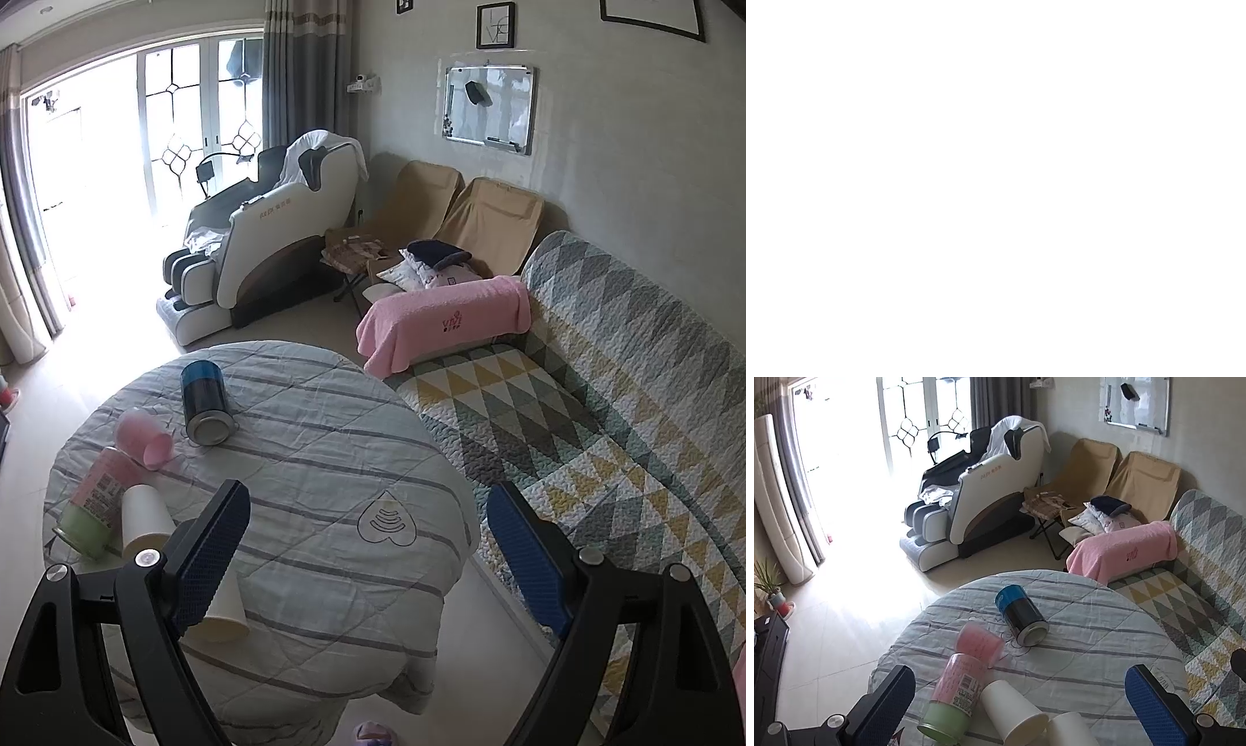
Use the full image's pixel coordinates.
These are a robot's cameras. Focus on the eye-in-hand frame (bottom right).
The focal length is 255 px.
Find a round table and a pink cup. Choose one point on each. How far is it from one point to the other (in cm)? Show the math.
Round table: at (1086, 664), depth ≈ 43.2 cm
Pink cup: at (981, 644), depth ≈ 41.0 cm
Gap in the image plane ≈ 18.8 cm
Depth gap = 43.2 - 41.0 = 2.2 cm
Straight-line distance = √(gap in the image plane² + depth gap²) = √(18.8² + 2.2²) = 18.9 cm
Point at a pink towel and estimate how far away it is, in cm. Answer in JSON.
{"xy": [1123, 551], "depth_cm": 105.5}
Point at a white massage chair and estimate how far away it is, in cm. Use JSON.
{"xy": [983, 487], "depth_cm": 171.7}
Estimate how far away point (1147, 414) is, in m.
1.208
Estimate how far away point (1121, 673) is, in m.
0.412
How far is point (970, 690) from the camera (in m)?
0.344
